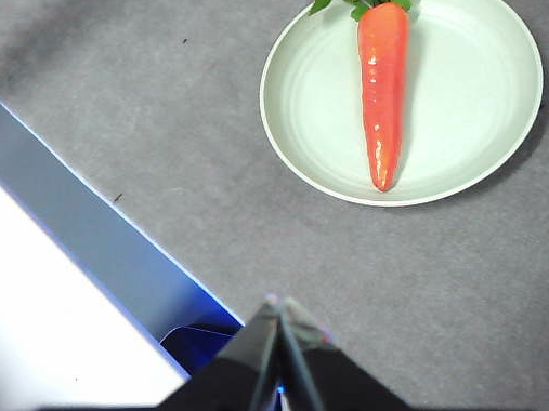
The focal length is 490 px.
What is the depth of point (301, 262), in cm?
35.1
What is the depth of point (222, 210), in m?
0.38
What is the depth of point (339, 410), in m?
0.08
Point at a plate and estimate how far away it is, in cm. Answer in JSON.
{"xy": [474, 76], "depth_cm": 36.8}
